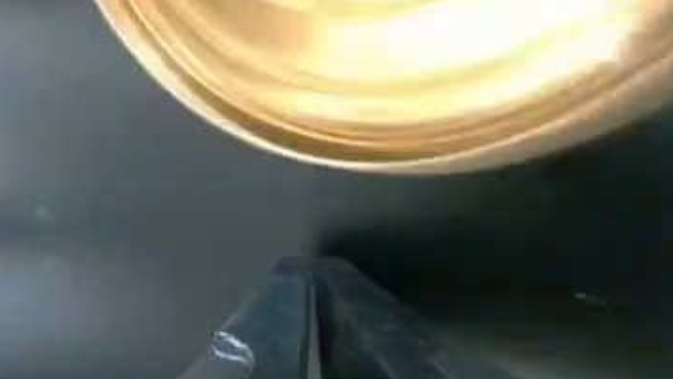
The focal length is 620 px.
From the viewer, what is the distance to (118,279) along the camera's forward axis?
142 mm

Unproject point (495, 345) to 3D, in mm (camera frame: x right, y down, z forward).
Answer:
(23, 23, 95)

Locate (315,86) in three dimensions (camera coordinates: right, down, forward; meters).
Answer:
(-0.003, -0.016, 0.096)

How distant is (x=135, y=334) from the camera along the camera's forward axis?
0.471 feet

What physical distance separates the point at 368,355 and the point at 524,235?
3.0 cm

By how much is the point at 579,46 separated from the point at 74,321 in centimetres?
13.7

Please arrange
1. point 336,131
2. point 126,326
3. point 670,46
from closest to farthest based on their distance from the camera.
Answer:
1. point 670,46
2. point 336,131
3. point 126,326

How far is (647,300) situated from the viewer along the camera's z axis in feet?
0.27

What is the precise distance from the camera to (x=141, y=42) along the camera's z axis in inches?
4.20

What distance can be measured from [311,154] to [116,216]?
64 mm

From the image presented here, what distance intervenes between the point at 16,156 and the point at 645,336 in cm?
14.5

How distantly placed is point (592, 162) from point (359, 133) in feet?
0.10

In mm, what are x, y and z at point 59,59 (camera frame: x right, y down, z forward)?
(-63, -30, 135)

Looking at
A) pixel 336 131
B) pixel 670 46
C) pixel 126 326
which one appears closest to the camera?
pixel 670 46

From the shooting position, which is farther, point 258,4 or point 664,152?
point 258,4

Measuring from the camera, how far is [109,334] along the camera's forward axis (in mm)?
149

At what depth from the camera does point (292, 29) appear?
0.10 metres

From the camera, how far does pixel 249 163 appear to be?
112 millimetres

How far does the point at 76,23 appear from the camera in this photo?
12.8 cm

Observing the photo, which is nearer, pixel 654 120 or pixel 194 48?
pixel 654 120

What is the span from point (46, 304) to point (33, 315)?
1.0 centimetres

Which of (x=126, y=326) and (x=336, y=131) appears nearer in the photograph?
(x=336, y=131)

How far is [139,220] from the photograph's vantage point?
133 mm
